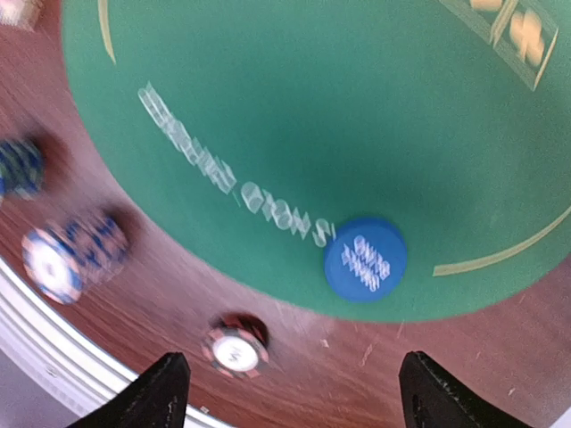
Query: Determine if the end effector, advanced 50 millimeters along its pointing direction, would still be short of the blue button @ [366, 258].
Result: yes
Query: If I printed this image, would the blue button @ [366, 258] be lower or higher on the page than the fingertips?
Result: higher
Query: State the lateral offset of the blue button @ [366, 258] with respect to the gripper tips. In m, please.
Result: right by 0.040 meters
